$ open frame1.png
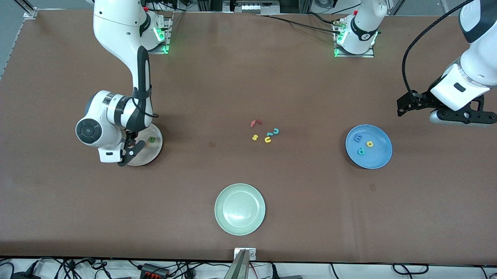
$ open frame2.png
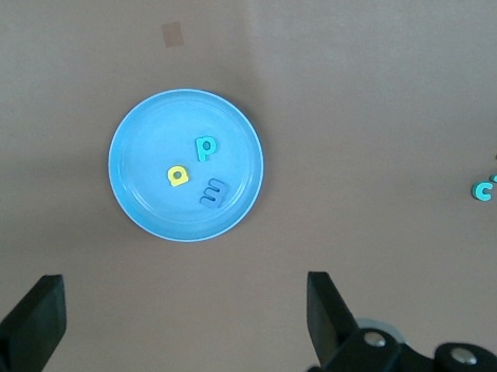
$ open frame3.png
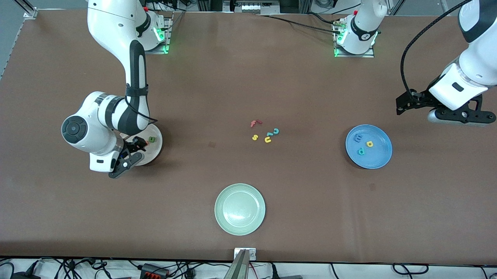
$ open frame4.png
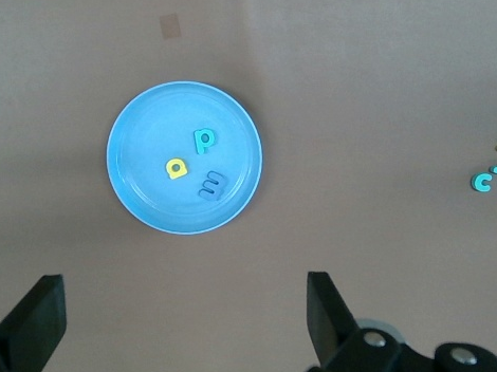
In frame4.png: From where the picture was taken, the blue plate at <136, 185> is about 54 centimeters away.
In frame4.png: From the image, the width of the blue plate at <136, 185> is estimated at 20 centimeters.
